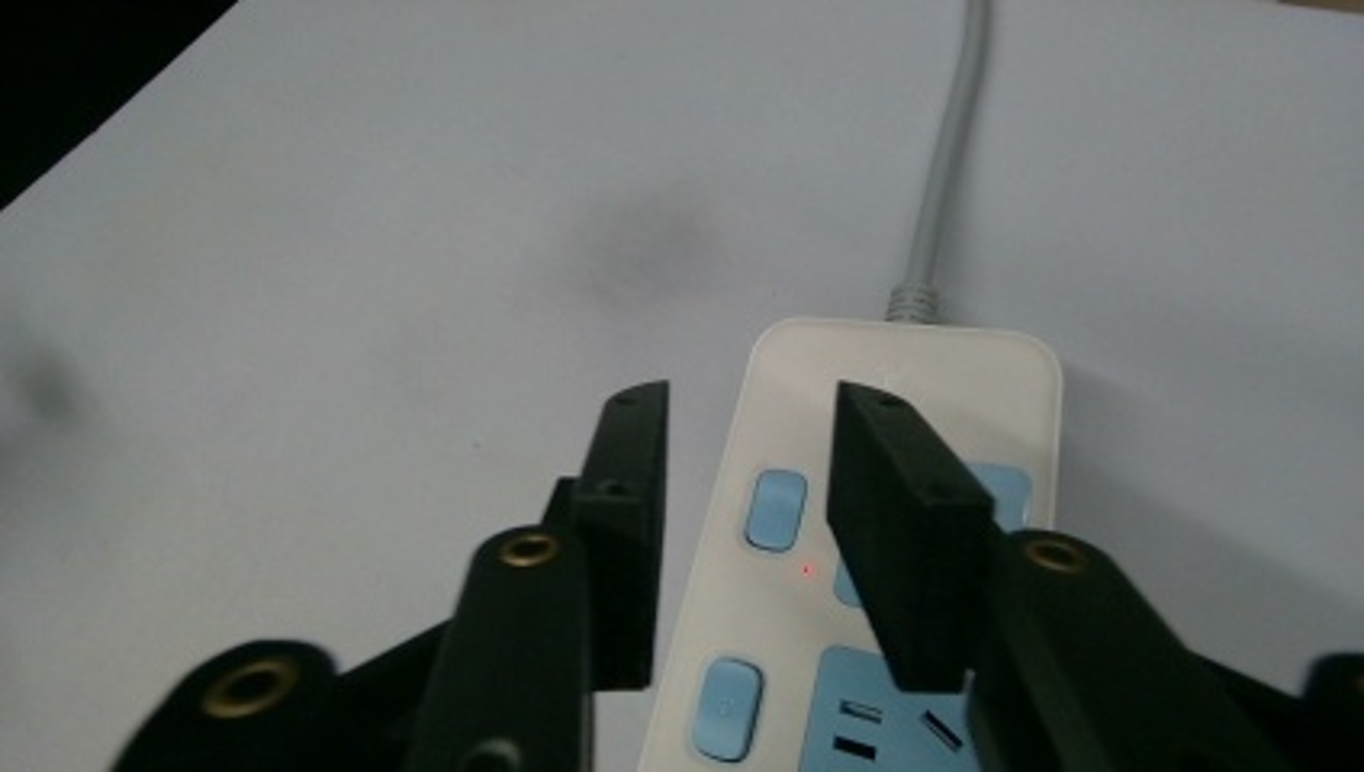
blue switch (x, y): <776, 509>
